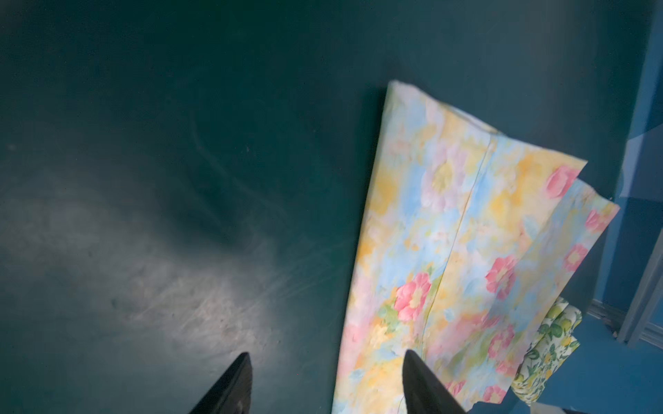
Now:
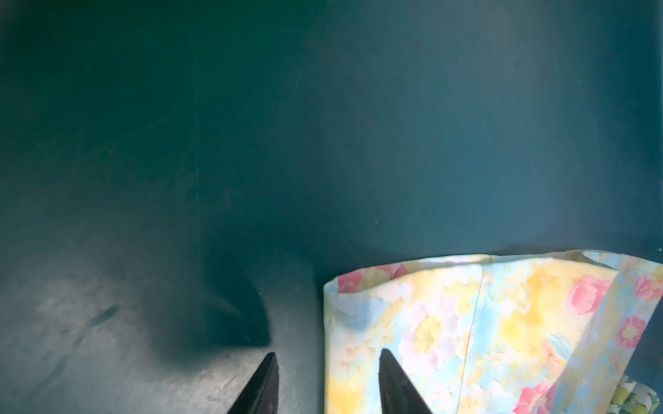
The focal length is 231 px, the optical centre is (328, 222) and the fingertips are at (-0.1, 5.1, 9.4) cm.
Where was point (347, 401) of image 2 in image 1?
[389, 190]
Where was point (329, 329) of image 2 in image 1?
[388, 117]
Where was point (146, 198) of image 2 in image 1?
out of view
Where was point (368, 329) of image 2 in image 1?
[412, 133]
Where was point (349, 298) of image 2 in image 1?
[409, 89]
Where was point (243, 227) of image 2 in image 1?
out of view
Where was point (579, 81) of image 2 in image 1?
out of view
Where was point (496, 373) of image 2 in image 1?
[478, 243]
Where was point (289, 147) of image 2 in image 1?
out of view
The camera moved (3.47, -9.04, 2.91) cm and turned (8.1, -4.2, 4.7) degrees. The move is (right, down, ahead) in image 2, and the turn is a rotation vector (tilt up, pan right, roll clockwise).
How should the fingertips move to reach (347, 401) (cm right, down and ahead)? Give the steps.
In image 1: (389, 190)
Lens distortion: small, but non-square pixels can throw off triangulation
Depth ≈ 11.8 cm
Right of the camera ≈ 1.0 cm
Down from the camera ≈ 8.5 cm
Offset = (right, down, depth) - fingertips = (1.0, 8.5, 11.8) - (-0.1, 5.1, 9.4) = (1.1, 3.4, 2.4) cm
Between the fingers? no
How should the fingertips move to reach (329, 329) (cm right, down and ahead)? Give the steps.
In image 1: (388, 117)
Lens distortion: small, but non-square pixels can throw off triangulation
Depth ≈ 10.9 cm
Right of the camera ≈ 0.1 cm
Down from the camera ≈ 4.7 cm
Offset = (right, down, depth) - fingertips = (0.1, 4.7, 10.9) - (-0.1, 5.1, 9.4) = (0.2, -0.4, 1.5) cm
Between the fingers? maybe
